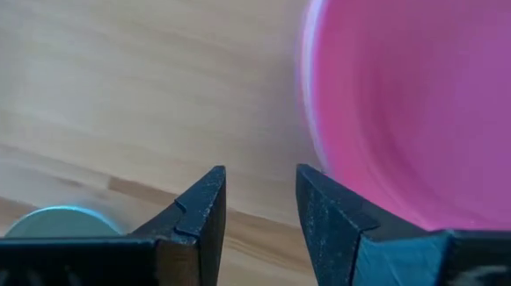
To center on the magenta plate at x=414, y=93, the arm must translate right.
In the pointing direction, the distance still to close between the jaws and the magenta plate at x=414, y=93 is 5.6 cm.
